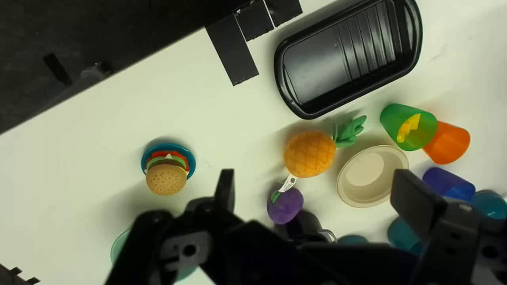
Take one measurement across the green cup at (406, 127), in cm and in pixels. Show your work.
Actual size ≈ 7.6 cm
Opposite edges: (400, 147), (413, 107)
Size in the image = √((413 - 400)² + (147 - 107)²) = 42 px
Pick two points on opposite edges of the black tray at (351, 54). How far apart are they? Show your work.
Actual size ≈ 25.9 cm
Opposite edges: (278, 88), (420, 20)
Size in the image = √((420 - 278)² + (88 - 20)²) = 157 px
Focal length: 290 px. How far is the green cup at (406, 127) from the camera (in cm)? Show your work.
Depth = focal length × actual size / size in the image = 290 × 7.6 / 42 = 52.5 cm
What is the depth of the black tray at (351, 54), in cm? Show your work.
Depth = focal length × actual size / size in the image = 290 × 25.9 / 157 = 47.8 cm
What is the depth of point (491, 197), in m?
0.717
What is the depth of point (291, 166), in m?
0.542
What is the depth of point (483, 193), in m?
0.731
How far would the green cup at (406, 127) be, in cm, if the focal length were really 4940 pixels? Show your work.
Depth = focal length × actual size / size in the image = 4940 × 7.6 / 42 = 893.9 cm
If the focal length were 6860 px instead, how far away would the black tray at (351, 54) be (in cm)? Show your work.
Depth = focal length × actual size / size in the image = 6860 × 25.9 / 157 = 1131.7 cm
